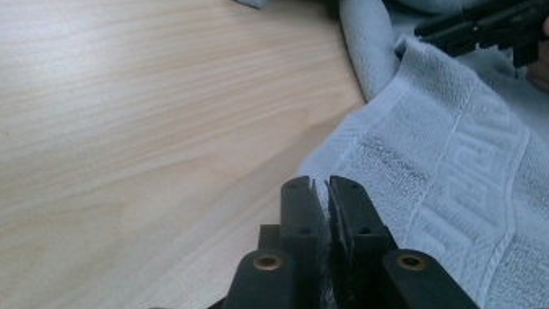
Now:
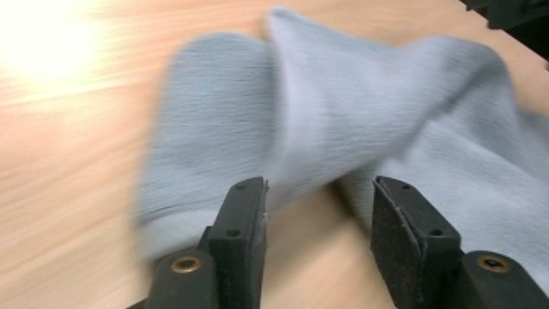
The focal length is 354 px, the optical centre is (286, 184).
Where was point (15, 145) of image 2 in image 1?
[71, 252]
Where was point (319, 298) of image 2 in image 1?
out of view
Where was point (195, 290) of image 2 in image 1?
on the gripper
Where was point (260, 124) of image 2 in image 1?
hidden
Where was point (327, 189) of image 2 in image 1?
hidden
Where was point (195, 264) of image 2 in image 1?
on the gripper
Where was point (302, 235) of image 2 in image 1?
out of view
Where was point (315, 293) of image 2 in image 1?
out of view
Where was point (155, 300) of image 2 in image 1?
on the gripper
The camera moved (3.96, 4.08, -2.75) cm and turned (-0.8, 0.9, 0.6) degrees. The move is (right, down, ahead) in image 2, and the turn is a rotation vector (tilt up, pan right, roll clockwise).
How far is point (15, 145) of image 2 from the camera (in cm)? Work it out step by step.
Match in image 1: (71, 252)
Lens distortion: small
Without the rotation = (71, 252) rotated by (0.8, -0.9, -0.6) degrees = (65, 250)
Parallax in y = 250 - 145 = 105 px
Pixels from centre = 250 - 184 = 66 px
Depth = (focal length × move down - pixels from centre × move ahead) / parallax = (354 × 4.08 - 66 × (-2.75)) / 105 = (1444.32 - (-181.5)) / 105 = 1625.82 / 105 = 15.5 cm
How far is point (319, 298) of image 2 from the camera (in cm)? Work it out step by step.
Match in image 1: out of view, so can't triangulate
Depth by eye ≈ 16.4 cm
